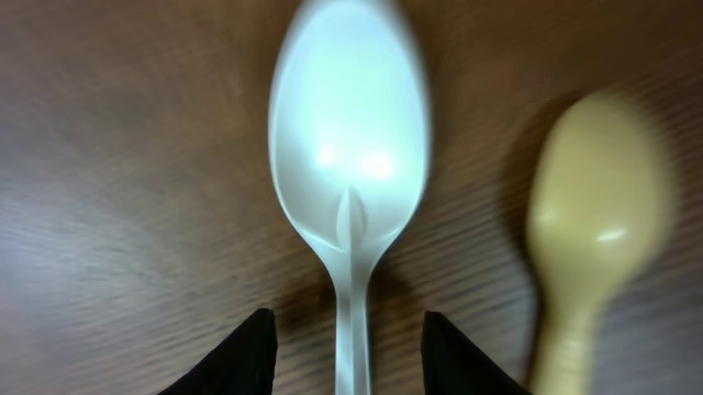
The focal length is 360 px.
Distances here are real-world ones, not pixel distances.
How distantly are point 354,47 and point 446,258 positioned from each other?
0.203 feet

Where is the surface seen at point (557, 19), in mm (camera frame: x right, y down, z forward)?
(57, -48, 96)

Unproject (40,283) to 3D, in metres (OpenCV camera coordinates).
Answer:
(-0.088, 0.025, 0.101)

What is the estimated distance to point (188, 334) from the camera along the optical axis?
0.103 m

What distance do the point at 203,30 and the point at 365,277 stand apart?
0.079 meters

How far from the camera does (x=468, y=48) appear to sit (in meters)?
0.096

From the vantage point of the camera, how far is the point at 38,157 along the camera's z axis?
98 millimetres

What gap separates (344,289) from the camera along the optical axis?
93 mm

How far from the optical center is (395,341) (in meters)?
0.103

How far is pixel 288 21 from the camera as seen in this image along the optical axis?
96 mm

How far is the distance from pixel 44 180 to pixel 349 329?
0.310ft

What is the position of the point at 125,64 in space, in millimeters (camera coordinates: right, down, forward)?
(-61, -36, 96)

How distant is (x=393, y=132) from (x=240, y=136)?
0.042m

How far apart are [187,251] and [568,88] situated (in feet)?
0.379

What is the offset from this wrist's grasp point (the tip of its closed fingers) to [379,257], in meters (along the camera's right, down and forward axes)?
(0.008, -0.019, -0.002)

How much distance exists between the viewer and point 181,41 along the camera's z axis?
0.096m

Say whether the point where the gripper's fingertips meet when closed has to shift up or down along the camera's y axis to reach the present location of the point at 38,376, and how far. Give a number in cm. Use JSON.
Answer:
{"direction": "down", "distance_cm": 1.8}

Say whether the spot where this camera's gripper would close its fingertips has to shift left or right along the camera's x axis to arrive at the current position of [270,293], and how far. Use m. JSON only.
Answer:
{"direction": "left", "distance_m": 0.022}

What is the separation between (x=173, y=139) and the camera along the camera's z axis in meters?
0.098

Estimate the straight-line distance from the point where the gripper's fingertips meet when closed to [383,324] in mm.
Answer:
13

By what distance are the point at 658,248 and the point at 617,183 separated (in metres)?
0.031

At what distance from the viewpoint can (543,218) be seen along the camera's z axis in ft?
0.297
